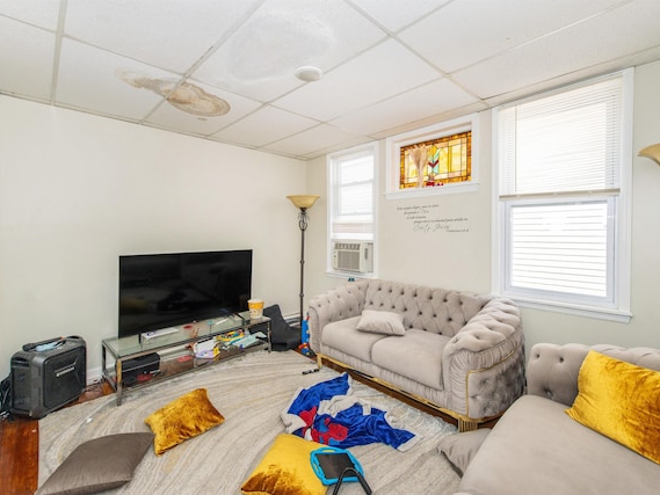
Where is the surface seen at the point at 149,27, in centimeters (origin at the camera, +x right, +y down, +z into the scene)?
(-98, -120, 176)

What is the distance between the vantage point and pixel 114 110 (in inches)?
115

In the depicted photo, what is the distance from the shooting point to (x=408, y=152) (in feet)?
11.8

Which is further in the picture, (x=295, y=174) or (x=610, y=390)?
(x=295, y=174)

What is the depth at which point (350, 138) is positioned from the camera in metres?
3.78

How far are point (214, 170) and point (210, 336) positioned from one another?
193 cm

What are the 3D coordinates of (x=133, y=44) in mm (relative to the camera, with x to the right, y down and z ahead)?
(-1154, -1198, 1911)

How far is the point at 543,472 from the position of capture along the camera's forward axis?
1243 millimetres

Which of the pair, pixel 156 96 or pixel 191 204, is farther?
pixel 191 204

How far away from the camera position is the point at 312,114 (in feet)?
9.83

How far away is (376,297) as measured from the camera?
11.8ft

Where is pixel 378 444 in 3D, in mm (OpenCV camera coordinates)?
(326, 1309, 2105)

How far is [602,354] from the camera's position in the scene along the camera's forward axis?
1704 mm

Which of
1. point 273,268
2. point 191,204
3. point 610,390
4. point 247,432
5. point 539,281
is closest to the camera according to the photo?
point 610,390

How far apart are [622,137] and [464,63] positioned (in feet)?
4.21

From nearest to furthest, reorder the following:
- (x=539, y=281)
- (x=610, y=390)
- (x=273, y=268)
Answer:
(x=610, y=390) < (x=539, y=281) < (x=273, y=268)

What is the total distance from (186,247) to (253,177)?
125cm

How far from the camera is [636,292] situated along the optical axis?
86.9 inches

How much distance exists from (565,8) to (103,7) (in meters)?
2.31

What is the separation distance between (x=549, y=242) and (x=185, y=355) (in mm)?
3664

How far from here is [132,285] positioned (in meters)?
2.97

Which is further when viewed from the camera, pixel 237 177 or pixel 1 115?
pixel 237 177

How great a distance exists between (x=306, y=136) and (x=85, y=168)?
2.17m
